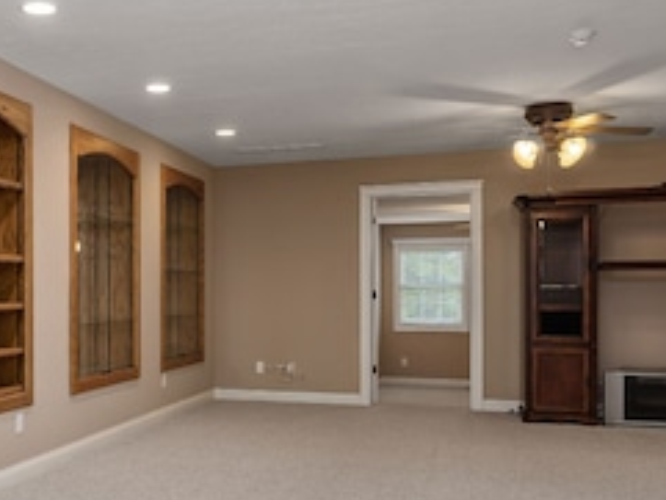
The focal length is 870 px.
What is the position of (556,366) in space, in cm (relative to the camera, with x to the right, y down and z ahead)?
(180, 99, 808)

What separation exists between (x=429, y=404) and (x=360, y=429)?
1935mm

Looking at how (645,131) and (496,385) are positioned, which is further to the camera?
(496,385)

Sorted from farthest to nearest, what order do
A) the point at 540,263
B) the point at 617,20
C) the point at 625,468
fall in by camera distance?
the point at 540,263
the point at 625,468
the point at 617,20

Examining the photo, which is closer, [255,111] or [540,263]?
[255,111]

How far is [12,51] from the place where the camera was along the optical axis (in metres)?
4.59

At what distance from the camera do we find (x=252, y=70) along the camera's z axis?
5285 millimetres

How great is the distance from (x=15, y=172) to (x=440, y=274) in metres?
7.56

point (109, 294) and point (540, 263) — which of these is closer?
point (109, 294)

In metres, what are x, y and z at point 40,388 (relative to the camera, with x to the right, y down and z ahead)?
(-1.82, 0.87, 5.17)

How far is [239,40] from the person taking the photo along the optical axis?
15.2 ft

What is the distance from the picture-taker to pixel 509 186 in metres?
8.74

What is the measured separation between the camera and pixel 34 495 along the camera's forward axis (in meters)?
4.55

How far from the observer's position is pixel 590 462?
249 inches

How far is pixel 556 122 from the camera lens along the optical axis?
6715 millimetres

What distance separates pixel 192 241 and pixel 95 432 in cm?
289

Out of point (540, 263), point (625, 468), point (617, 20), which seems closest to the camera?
point (617, 20)

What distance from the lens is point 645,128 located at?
7049mm

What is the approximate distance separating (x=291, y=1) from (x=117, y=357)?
3.61 m

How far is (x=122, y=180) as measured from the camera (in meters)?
6.85

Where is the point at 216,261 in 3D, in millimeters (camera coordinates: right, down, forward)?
(-1232, 115, 9031)

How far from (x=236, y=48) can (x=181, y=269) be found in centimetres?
379

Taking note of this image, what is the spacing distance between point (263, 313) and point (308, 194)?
50.7 inches
